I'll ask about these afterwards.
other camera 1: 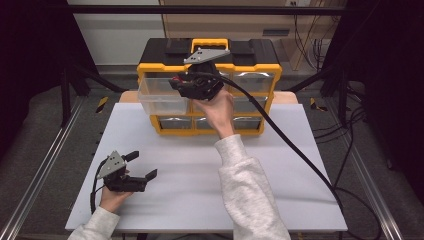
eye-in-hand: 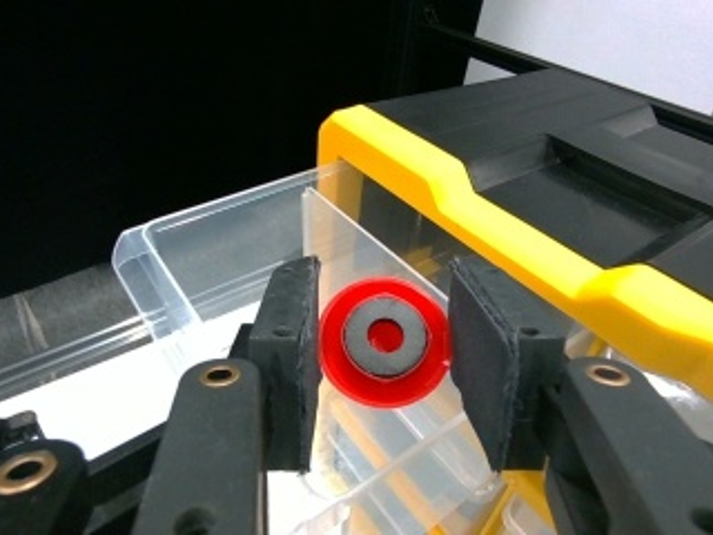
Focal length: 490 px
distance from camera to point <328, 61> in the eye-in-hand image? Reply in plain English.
I'd say 144.0 centimeters.

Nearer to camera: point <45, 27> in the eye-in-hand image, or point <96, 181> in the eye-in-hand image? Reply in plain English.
Point <45, 27> in the eye-in-hand image is in front.

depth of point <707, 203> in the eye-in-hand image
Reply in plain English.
It's about 16.1 centimeters away.

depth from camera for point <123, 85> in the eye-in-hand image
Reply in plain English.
Point <123, 85> in the eye-in-hand image sits about 114.9 centimeters away.

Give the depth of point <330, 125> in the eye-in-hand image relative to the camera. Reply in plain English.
It's roughly 20.0 centimeters from the lens.

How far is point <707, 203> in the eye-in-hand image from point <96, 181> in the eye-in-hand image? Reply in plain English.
Estimated: 137.8 centimeters.

